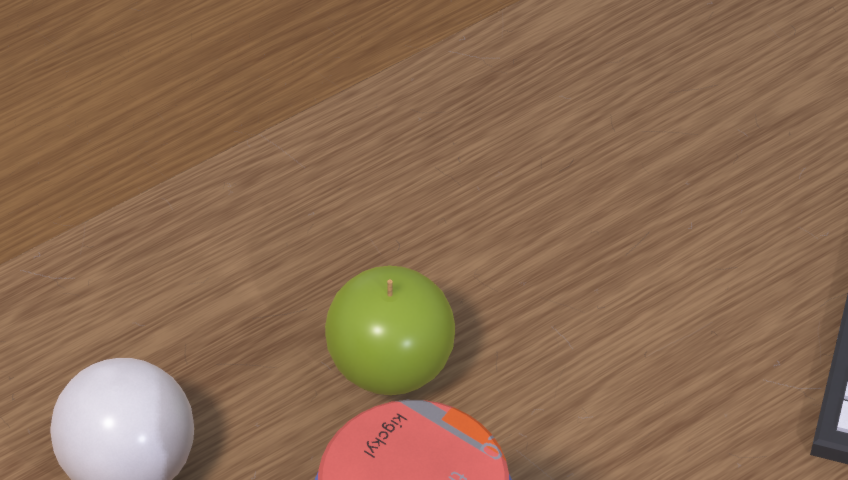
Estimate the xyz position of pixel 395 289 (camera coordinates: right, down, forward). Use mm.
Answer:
(-14, 24, 1092)

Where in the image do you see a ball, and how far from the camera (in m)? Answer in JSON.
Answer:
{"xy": [122, 423], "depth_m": 1.038}

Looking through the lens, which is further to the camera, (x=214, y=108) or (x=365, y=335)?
(x=214, y=108)

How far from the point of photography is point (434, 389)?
1.127 metres

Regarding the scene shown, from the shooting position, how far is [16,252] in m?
2.117

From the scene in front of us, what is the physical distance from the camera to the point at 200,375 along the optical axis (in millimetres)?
1131

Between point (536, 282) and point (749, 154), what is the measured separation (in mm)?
145

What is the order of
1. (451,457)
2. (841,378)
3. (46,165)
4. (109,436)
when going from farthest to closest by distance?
(46,165), (841,378), (109,436), (451,457)

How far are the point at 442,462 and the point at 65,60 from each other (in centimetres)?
138.9

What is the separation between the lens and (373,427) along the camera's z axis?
965mm

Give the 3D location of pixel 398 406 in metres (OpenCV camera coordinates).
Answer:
(-0.011, 0.071, 0.971)

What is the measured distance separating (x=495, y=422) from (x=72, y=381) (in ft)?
0.678

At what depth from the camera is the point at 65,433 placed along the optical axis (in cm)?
104.7

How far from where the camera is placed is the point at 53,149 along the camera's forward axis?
2.195 meters

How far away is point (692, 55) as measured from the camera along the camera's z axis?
126.7 cm

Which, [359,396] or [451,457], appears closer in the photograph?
[451,457]

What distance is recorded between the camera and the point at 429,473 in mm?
951
